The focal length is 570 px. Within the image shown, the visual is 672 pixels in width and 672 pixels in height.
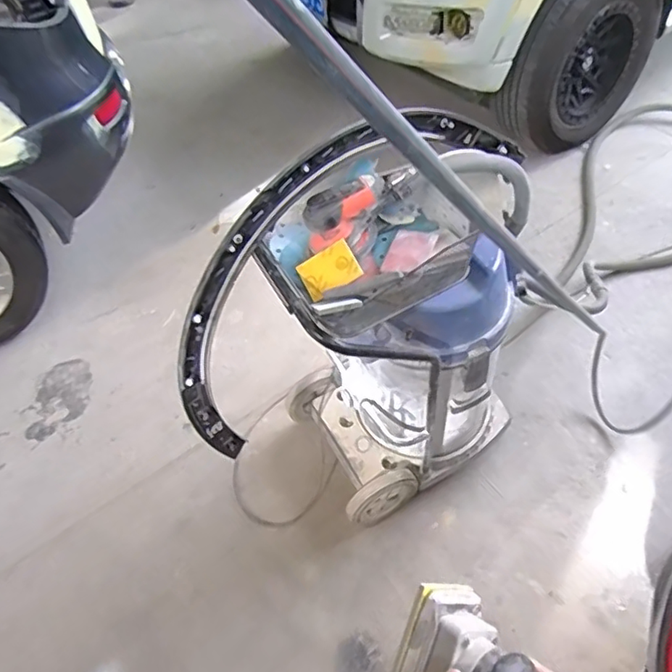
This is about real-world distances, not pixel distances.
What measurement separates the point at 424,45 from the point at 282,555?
1.718 m

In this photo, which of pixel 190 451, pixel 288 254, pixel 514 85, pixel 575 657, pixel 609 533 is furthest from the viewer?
pixel 514 85

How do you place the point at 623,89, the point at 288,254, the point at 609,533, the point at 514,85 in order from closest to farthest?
1. the point at 288,254
2. the point at 609,533
3. the point at 514,85
4. the point at 623,89

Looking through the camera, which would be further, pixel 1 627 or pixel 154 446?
pixel 154 446

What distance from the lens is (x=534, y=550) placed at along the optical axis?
1419 millimetres

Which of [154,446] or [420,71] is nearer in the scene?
[154,446]

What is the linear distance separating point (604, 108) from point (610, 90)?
2.71 inches

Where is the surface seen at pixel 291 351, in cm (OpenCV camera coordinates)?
(-14.1, 4.8, 178.2)

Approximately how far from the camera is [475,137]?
1.166m

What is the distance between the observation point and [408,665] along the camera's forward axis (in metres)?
0.438

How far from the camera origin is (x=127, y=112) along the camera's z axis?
5.883ft

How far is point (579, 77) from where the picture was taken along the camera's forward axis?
219.3 cm

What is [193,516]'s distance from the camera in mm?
1519

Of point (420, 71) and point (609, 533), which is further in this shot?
point (420, 71)

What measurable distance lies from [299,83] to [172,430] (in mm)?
1314

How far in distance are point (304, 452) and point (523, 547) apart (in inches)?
23.56

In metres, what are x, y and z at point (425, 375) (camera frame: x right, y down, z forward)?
(0.185, 0.083, 1.182)

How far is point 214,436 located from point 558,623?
86.7cm

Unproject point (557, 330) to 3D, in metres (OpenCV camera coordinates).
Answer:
(0.667, -0.017, 1.716)

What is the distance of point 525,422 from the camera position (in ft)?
5.240

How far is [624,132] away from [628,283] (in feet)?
2.963

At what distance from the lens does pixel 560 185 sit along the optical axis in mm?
2179

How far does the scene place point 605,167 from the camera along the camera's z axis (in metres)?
2.260
